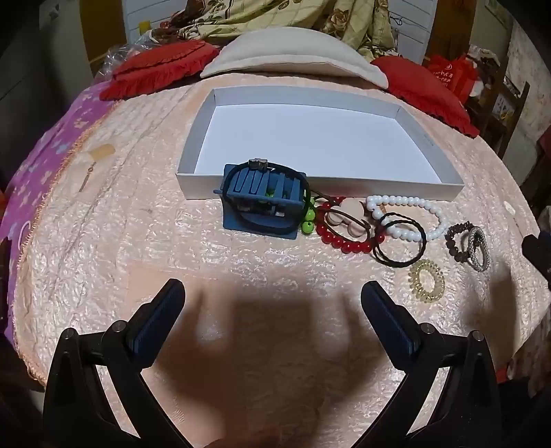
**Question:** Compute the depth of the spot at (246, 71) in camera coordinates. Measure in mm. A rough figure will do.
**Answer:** 373 mm from the camera.

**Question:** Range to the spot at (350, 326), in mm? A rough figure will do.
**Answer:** Approximately 132 mm.

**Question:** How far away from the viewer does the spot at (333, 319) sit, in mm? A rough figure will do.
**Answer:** Its depth is about 135 mm.

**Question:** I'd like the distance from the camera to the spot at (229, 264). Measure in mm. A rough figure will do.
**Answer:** Close to 155 mm.

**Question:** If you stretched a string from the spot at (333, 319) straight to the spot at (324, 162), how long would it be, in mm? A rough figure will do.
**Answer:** My estimate is 161 mm.

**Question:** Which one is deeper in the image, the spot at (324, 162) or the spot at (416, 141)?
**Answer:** It would be the spot at (416, 141).

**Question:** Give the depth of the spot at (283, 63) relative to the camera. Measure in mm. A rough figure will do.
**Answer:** Roughly 351 mm from the viewpoint.

